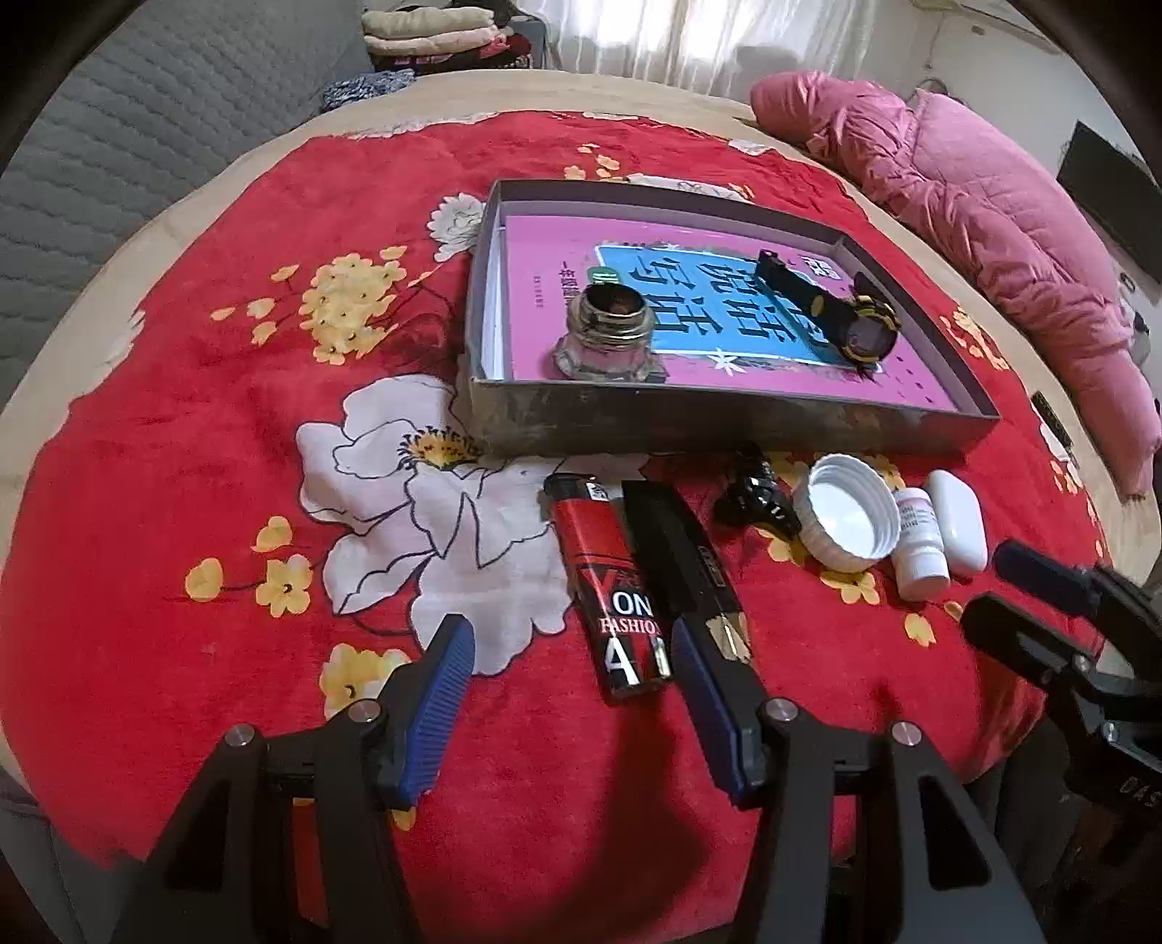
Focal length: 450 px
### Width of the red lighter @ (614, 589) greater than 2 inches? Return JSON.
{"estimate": false}

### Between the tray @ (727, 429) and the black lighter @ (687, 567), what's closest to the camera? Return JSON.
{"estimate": "black lighter"}

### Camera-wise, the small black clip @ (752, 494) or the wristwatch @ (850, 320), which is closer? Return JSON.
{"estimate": "small black clip"}

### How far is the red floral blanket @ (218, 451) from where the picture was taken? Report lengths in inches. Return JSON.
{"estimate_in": 5.6}

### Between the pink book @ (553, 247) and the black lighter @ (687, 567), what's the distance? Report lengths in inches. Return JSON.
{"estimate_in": 8.5}

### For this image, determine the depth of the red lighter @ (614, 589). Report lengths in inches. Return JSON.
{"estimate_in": 5.3}

